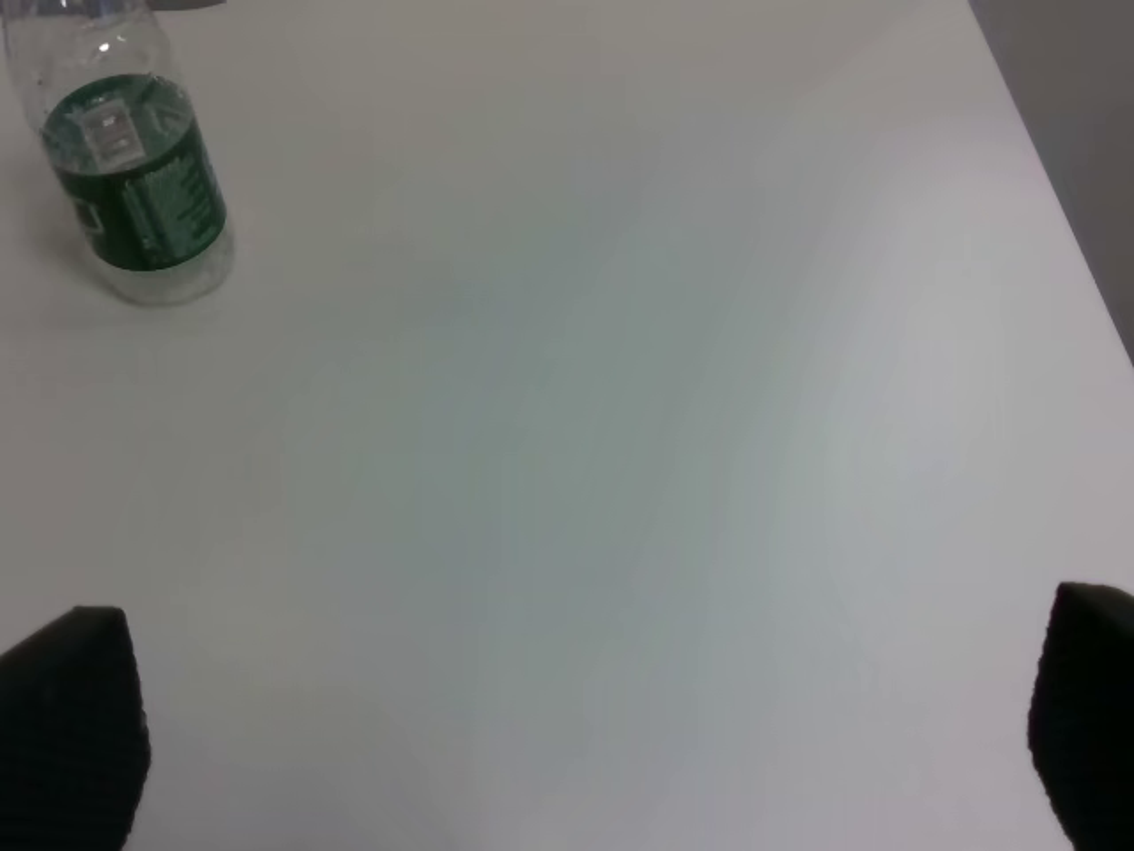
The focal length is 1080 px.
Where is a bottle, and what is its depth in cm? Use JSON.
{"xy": [93, 70], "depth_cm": 35.9}
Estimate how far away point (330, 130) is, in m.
0.528
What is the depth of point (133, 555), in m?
0.375
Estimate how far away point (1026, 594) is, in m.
0.393
